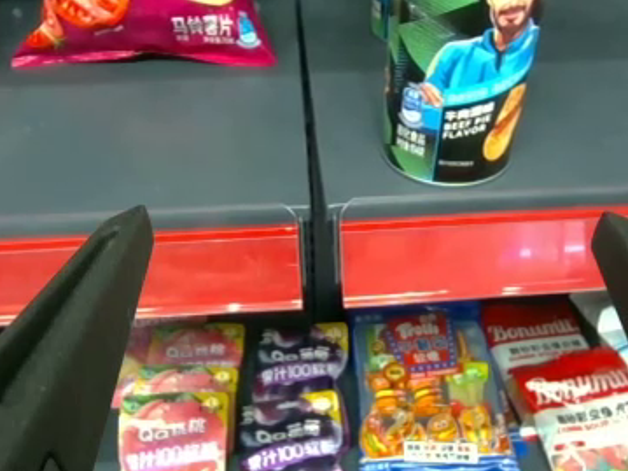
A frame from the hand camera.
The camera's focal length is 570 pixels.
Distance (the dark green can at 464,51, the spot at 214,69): 19.6 centimeters
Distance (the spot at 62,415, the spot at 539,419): 60.3 centimeters
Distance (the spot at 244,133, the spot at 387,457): 38.8 centimeters
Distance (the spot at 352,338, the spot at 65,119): 43.1 centimeters
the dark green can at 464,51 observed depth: 23.0 centimeters
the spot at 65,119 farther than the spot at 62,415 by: 25.2 centimeters
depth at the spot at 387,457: 56.2 centimeters
